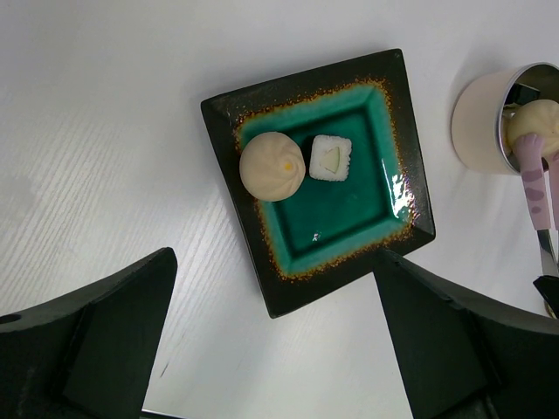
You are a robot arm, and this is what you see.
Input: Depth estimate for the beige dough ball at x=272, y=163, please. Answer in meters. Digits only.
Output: 0.273
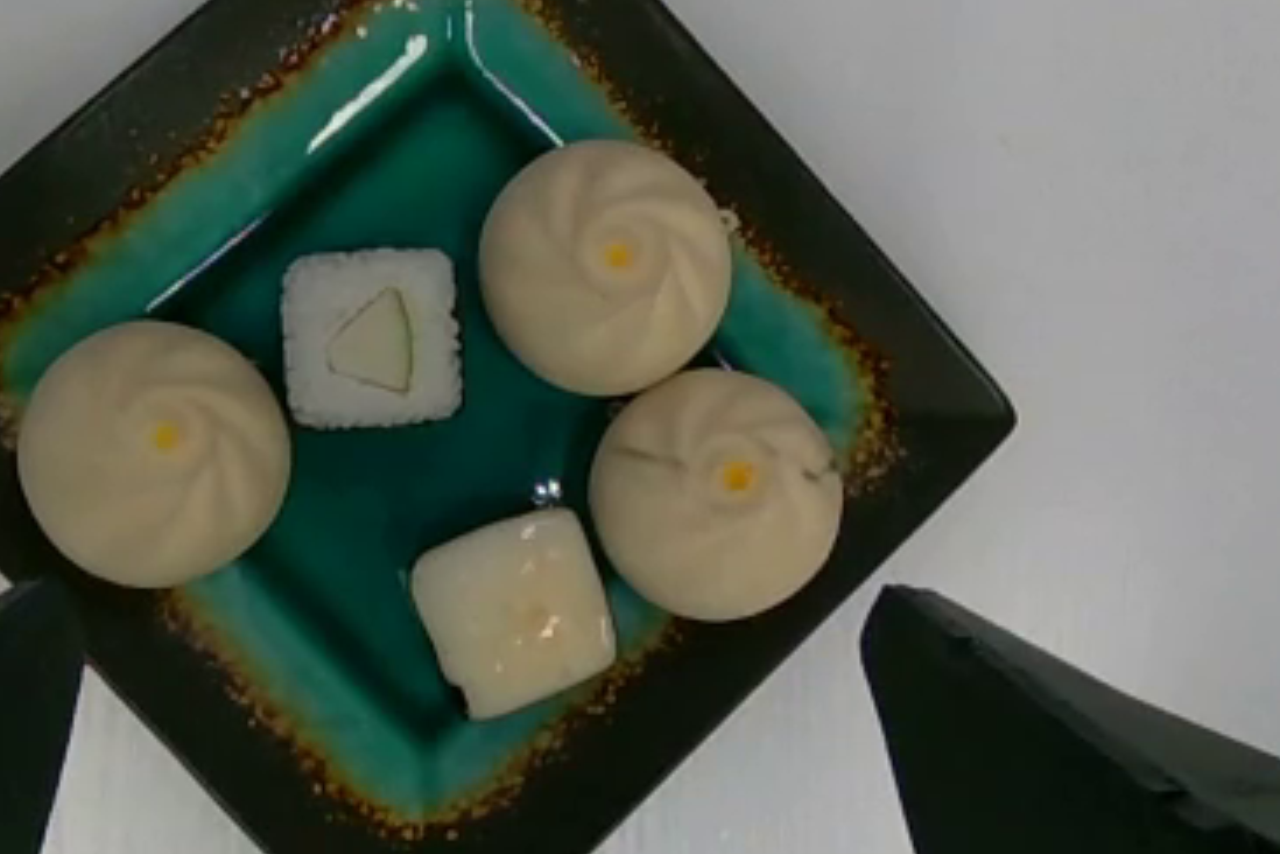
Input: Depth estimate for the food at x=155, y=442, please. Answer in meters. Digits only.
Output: 0.286
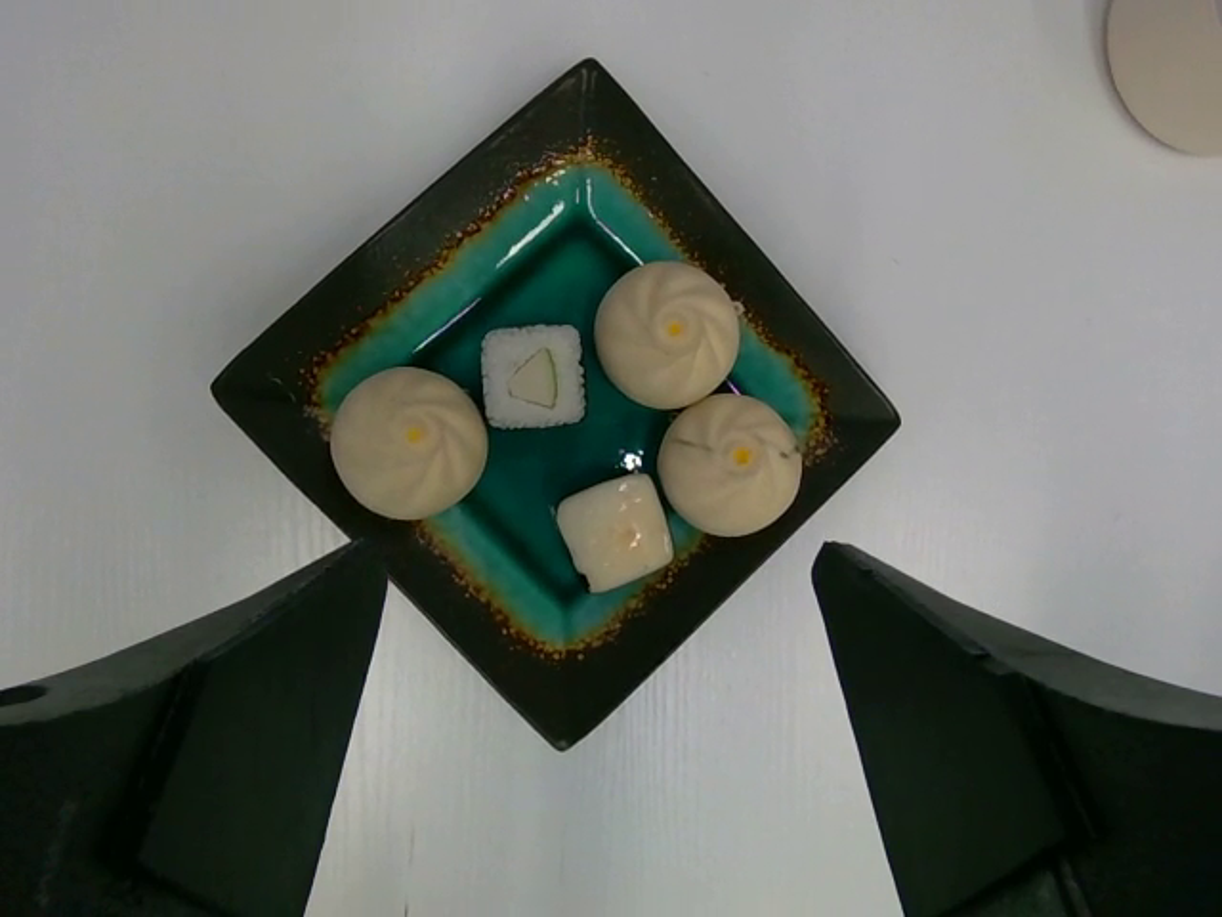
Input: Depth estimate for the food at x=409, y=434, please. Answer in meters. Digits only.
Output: 0.272
